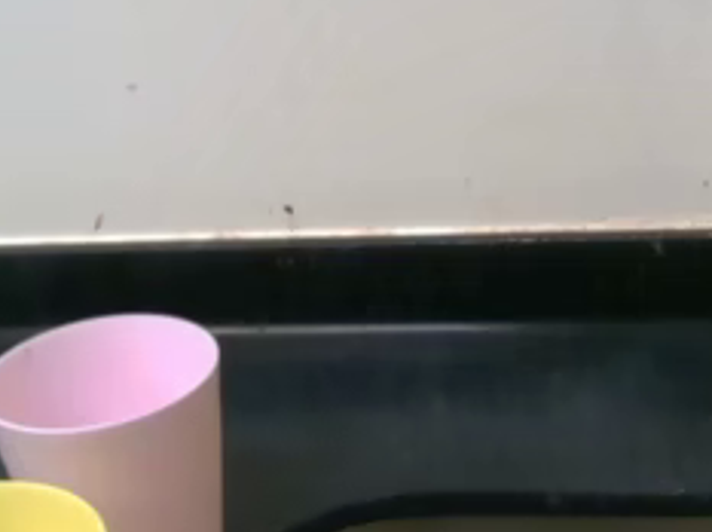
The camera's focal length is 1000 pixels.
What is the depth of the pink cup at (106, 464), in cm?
30.8
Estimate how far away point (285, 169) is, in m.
0.496
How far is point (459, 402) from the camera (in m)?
0.446
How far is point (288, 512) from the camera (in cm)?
38.5
